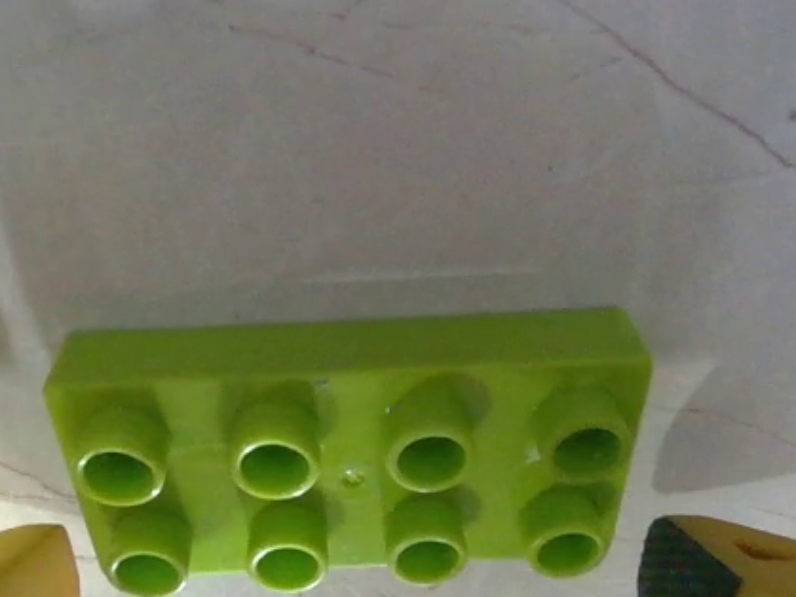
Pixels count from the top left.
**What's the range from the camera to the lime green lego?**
8.3 cm

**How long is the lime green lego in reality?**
5.9 cm

